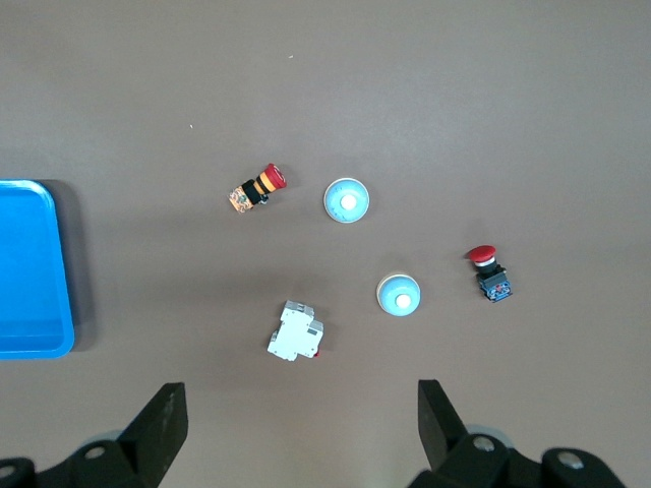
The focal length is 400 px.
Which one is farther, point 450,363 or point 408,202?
point 450,363

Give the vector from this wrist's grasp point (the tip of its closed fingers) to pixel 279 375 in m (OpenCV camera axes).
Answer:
(-0.066, 0.145, 0.455)

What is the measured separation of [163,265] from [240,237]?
0.411 feet

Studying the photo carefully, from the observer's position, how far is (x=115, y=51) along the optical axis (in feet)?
1.725

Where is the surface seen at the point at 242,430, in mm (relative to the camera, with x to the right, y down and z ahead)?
(-139, 302, 638)

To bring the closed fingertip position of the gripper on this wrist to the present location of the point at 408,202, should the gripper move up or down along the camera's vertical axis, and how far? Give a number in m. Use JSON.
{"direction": "up", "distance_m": 0.121}

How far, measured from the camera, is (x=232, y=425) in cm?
63.7

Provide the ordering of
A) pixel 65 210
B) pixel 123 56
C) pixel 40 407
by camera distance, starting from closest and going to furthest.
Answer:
pixel 123 56 → pixel 65 210 → pixel 40 407

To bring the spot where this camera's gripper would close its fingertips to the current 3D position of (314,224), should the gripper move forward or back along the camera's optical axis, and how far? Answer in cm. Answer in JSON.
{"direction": "forward", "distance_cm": 40.8}

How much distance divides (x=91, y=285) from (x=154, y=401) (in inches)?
21.53

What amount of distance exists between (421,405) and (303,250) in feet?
1.459

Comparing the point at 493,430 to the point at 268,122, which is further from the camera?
the point at 493,430

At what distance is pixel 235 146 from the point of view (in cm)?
55.0

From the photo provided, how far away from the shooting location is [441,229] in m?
0.572

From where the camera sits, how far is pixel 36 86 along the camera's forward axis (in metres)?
0.535

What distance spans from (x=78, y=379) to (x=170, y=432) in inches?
24.19

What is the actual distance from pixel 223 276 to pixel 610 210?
0.574m

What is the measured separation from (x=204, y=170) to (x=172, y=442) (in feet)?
1.545

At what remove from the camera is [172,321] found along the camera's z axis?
60.2 centimetres

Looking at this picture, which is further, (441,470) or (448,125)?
(448,125)

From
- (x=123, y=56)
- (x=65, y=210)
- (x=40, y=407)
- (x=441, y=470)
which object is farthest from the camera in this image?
(x=40, y=407)

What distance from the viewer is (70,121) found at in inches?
21.40

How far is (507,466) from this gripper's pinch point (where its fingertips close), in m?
0.087

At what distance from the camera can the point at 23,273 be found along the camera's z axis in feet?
1.923

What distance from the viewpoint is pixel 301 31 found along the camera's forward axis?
0.520 m

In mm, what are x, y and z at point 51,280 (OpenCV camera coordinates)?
(-417, 52, 588)

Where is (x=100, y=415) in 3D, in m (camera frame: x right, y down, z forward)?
(-0.371, 0.276, 0.634)
